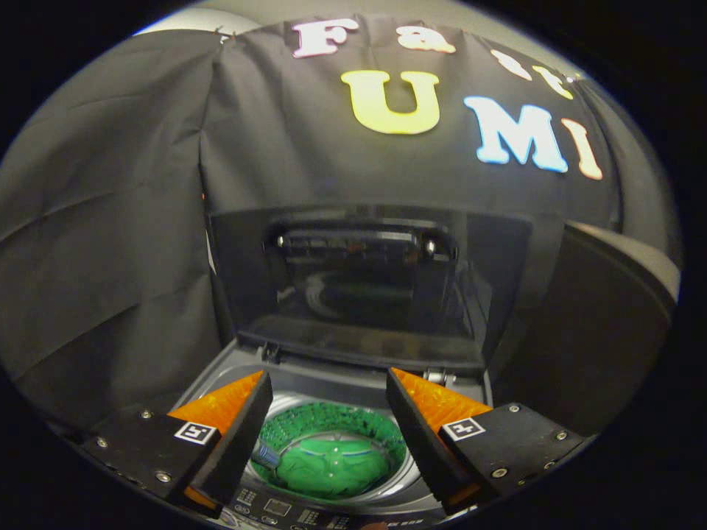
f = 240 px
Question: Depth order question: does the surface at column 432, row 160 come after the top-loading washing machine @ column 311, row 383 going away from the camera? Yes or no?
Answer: Yes

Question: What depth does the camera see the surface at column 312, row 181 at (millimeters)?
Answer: 688 millimeters

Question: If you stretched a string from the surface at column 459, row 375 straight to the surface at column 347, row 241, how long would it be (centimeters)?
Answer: 26.7 centimeters

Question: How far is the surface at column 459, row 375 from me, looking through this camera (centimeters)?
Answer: 28.8 centimeters

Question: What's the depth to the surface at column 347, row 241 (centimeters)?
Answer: 24.8 centimeters

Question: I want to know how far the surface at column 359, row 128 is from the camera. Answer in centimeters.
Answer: 63.7 centimeters

